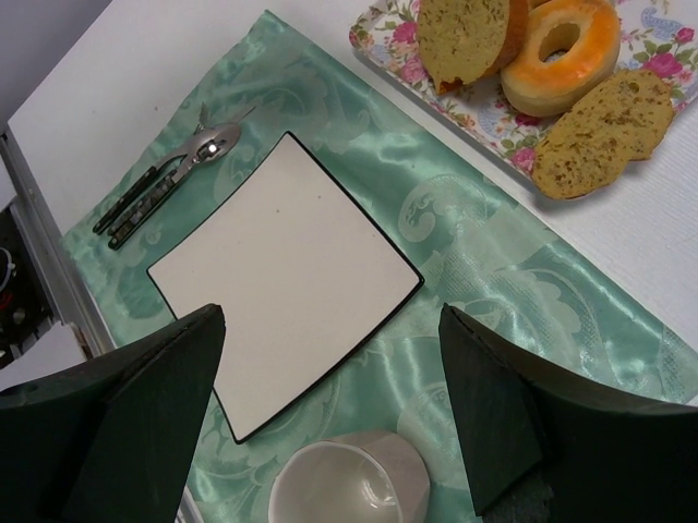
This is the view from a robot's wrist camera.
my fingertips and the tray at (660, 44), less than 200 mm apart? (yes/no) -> no
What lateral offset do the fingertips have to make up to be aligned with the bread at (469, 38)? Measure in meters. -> 0.102 m right
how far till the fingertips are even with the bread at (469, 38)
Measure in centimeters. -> around 28.3 cm
